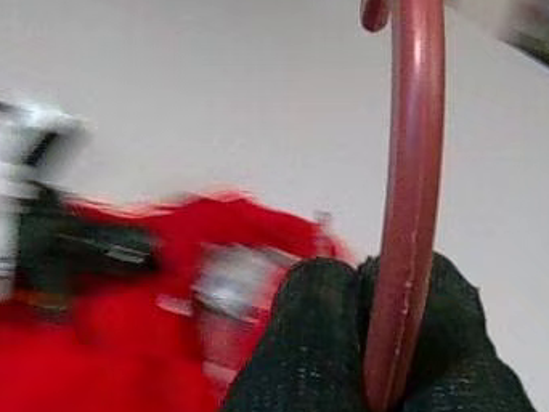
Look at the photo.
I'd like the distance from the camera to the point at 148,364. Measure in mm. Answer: 353 mm.
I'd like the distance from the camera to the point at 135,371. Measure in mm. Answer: 349 mm.
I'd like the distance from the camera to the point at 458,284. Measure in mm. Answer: 81 mm.
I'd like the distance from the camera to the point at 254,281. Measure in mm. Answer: 379 mm.
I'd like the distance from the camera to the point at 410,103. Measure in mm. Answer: 63 mm.
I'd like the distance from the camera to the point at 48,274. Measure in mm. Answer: 372 mm.
